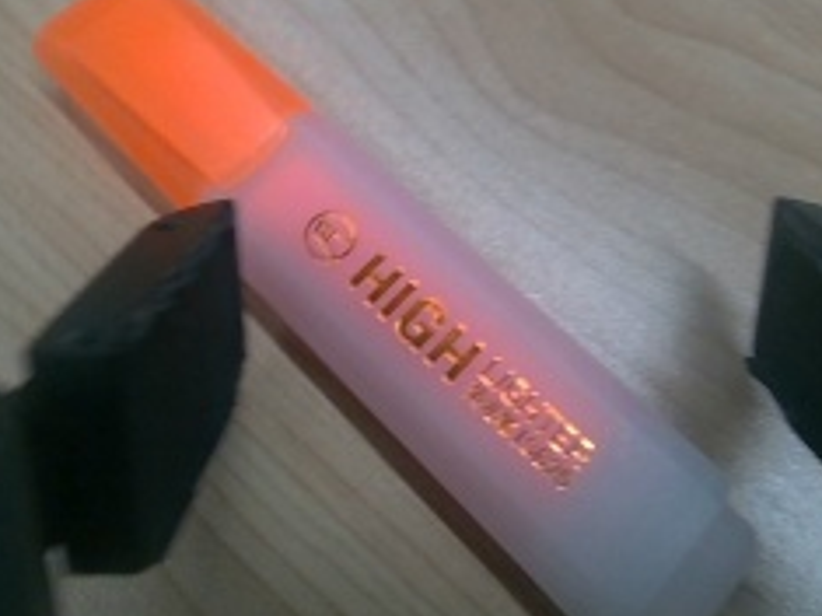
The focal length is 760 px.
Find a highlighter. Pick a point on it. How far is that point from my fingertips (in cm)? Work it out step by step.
Where the fingertips would meet: pixel (496, 246), depth ≈ 11.2 cm
Highlighter: pixel (582, 484), depth ≈ 9.1 cm
Ahead = object depth - fingertip depth = 9.1 - 11.2 = -2.1 cm
Right of the fingertips ≈ 0.9 cm
Down from the fingertips ≈ 2.7 cm
Total distance = sqrt(ahead^2 + right^2 + down^2) = sqrt((-2.1)^2 + 0.9^2 + 2.7^2) = 3.5 cm
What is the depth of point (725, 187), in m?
0.12
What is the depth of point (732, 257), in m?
0.12
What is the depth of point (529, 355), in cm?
9.6
